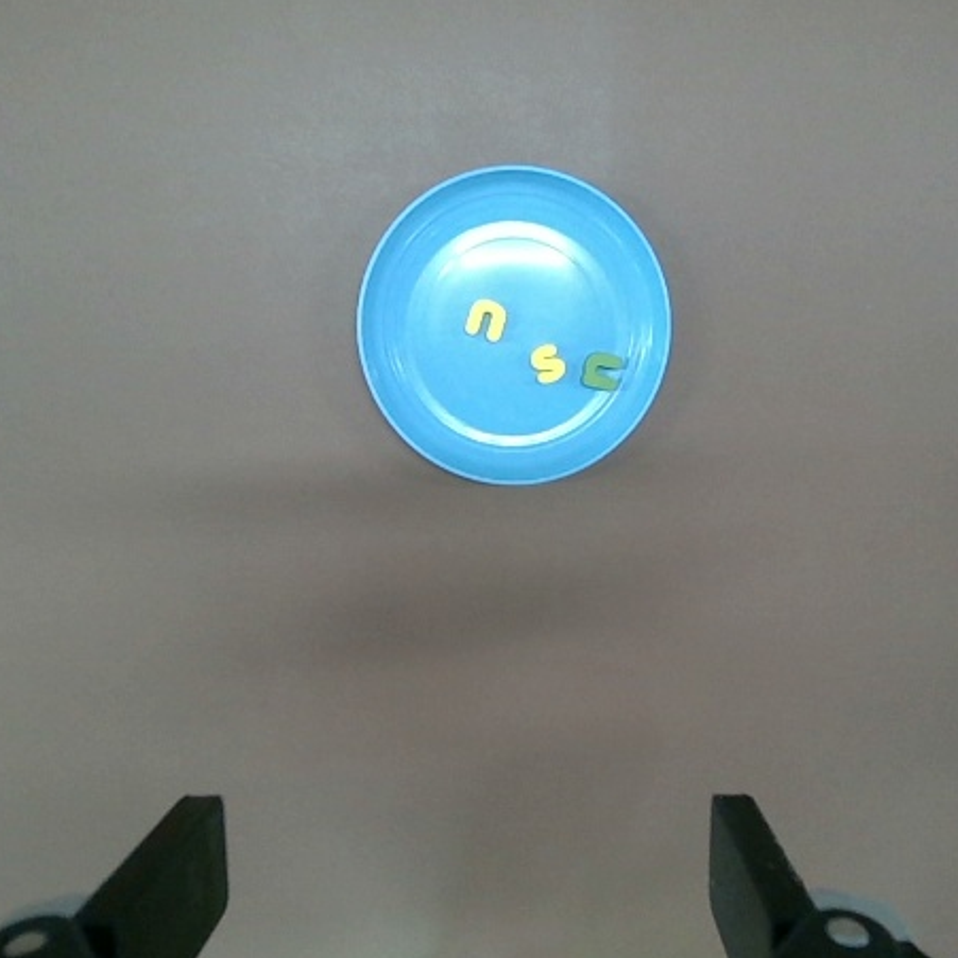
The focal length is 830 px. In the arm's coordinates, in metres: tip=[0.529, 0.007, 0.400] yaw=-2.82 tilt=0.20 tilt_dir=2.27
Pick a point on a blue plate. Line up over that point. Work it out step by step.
Blue plate: at (512, 321)
Going straight down, the gripper lands at: (460, 434)
Error right in the picture ~ 0.036 m
Error up in the picture ~ 0.071 m
Picture right, in the arm's axes = (cos(yaw), sin(yaw)) = (cos(-2.82), sin(-2.82)) = (-0.949, -0.316)
Picture up, in the arm's axes = (-sin(yaw), cos(yaw)) = (0.316, -0.949)
Move = error right * picture right + error up * picture up = 0.036 * (-0.949, -0.316) + 0.071 * (0.316, -0.949) = (-0.012, -0.079) m
New position = tip + move = (0.529, 0.007) + (-0.012, -0.079) = (0.517, -0.072) m
Length of the move = sqrt((-0.012)**2 + (-0.079)**2) = 0.080 m
Lined up to begin with (within 0.02 m)? 0.080 >= 0.02, so no
